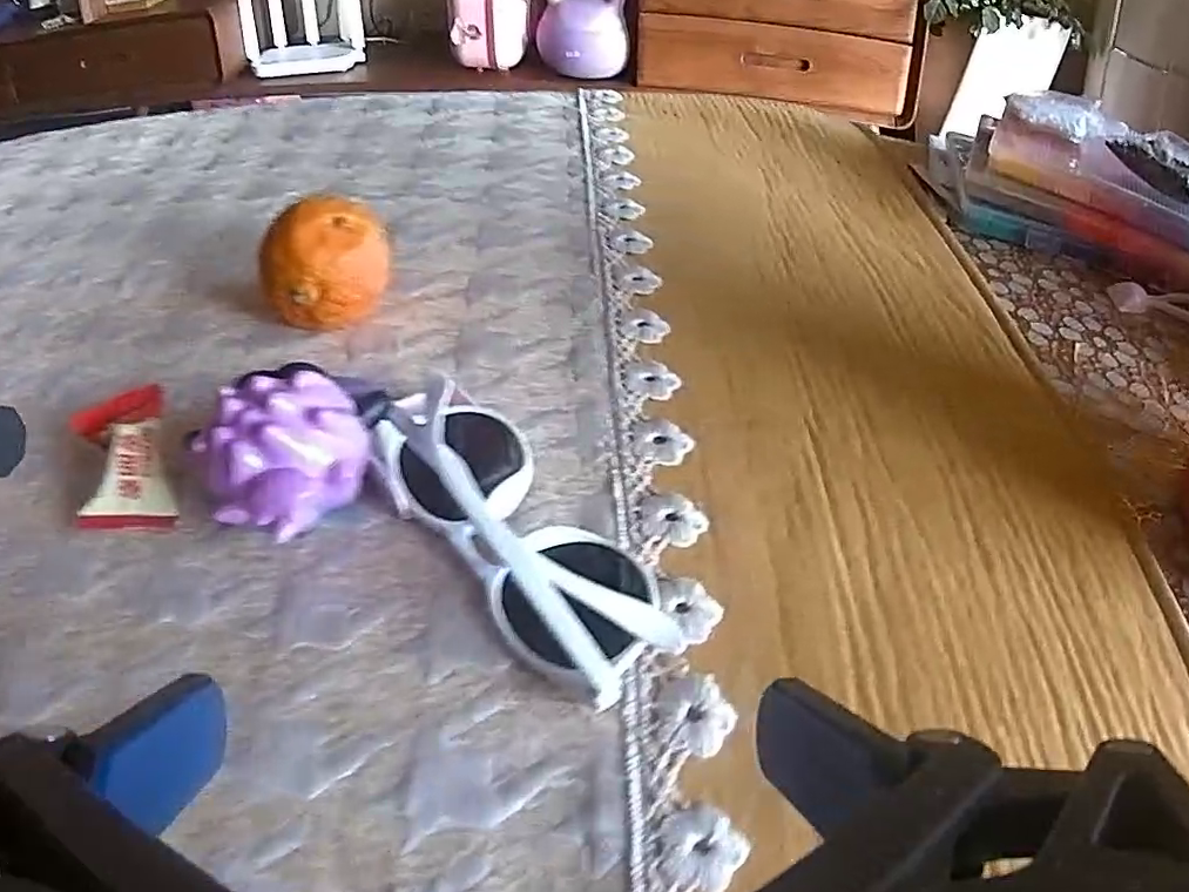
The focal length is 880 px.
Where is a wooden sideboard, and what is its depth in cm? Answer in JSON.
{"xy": [784, 12], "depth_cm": 131.5}
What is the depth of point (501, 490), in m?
0.258
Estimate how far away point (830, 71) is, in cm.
136.7
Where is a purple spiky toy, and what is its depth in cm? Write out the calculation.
Position in the image: (282, 451)
Edge pixels: (207, 490), (356, 408)
Apparent size = sqrt((356 - 207)**2 + (490 - 408)**2) = 170 px
Physical size ~ 4.9 cm
Distance = focal length * physical size / apparent size = 880 * 4.9 / 170 = 25.4 cm
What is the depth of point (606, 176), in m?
0.445
